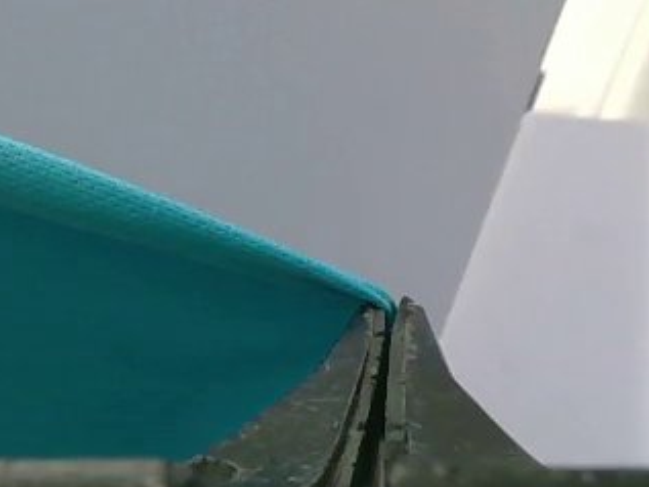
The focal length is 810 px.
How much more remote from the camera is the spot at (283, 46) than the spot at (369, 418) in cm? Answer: 60.9 centimetres
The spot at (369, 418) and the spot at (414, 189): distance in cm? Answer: 66.6 centimetres
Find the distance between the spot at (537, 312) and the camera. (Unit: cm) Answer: 67.1 centimetres
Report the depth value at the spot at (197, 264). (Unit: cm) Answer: 16.0 centimetres
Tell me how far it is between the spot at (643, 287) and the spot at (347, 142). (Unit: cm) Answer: 29.2 centimetres
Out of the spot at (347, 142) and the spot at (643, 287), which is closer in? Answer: the spot at (643, 287)
